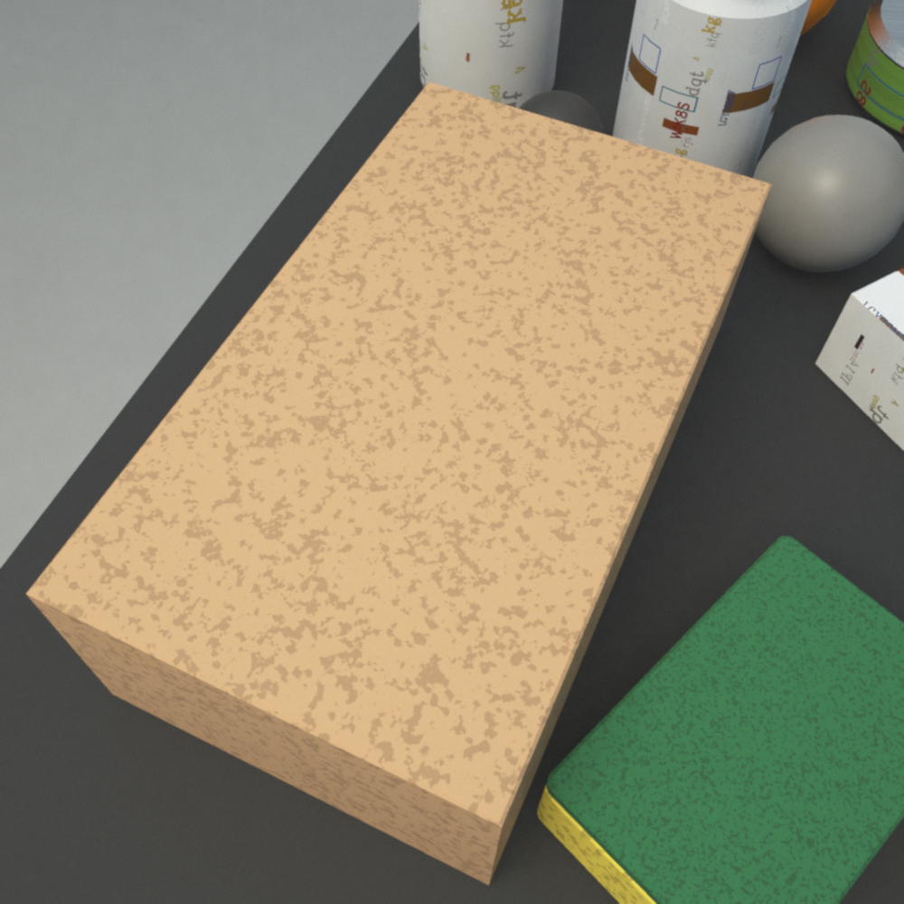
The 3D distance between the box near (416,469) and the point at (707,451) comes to 13 cm.
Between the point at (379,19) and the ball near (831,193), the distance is 183 cm.
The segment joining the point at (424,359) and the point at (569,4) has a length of 30 cm.
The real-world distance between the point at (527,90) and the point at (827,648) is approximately 27 cm.
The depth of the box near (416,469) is 24 cm.
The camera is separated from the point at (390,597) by 22 cm.
